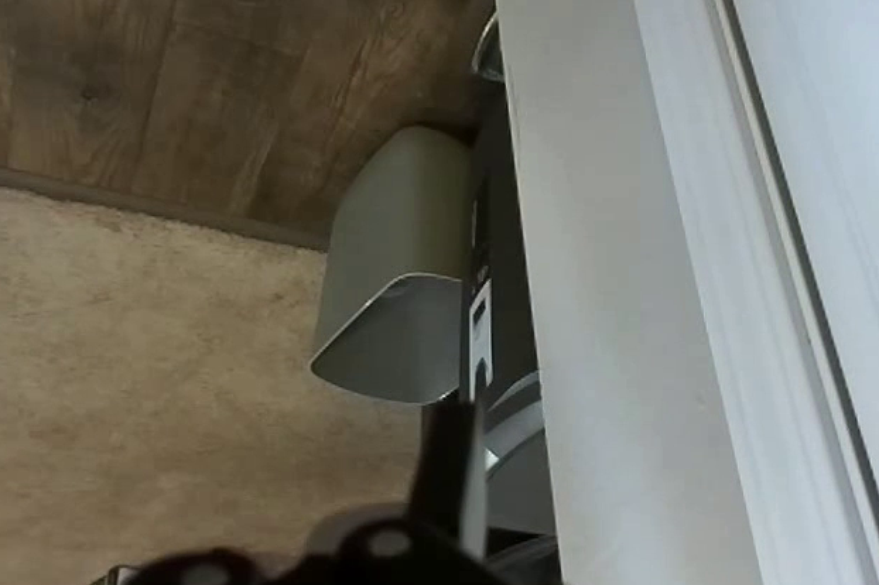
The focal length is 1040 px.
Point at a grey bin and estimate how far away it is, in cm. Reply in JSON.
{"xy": [393, 311], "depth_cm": 123.8}
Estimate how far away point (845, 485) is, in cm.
48.0
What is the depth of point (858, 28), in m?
0.53
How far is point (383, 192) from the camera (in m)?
1.31
